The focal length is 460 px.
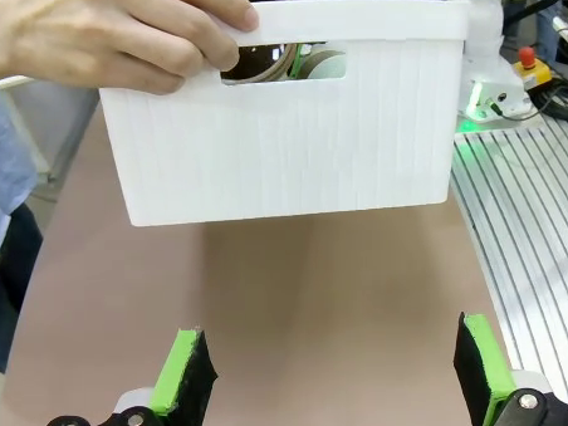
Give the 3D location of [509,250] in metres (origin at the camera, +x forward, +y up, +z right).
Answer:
(0.688, -0.064, 0.372)

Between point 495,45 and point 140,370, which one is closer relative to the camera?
point 140,370

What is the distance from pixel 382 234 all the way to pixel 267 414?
0.27 m

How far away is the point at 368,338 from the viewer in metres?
0.48

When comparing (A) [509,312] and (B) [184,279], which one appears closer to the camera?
(B) [184,279]

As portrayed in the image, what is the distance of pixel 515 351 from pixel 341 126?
0.49m

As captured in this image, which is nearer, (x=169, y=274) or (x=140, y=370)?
(x=140, y=370)

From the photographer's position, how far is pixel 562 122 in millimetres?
885

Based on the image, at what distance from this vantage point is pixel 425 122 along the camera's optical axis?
27.6cm

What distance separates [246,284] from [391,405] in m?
0.22

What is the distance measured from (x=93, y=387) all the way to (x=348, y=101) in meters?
0.42

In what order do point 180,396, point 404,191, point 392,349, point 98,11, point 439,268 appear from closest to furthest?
point 180,396 < point 98,11 < point 404,191 < point 392,349 < point 439,268

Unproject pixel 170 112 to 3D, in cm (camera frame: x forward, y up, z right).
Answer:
(25.7, 5.9, -6.7)

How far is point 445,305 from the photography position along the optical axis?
1.613 feet

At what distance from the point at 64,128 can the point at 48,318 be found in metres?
1.98

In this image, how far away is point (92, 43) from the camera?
0.637 ft

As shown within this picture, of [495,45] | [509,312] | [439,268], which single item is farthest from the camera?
[495,45]

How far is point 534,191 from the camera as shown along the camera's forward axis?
0.76 m

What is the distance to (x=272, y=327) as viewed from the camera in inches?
19.69

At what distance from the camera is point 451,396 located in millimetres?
420

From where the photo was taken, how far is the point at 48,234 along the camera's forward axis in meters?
0.64

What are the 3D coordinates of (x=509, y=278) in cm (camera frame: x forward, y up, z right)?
(65.4, -10.5, 35.5)

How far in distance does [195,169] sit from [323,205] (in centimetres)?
8.9
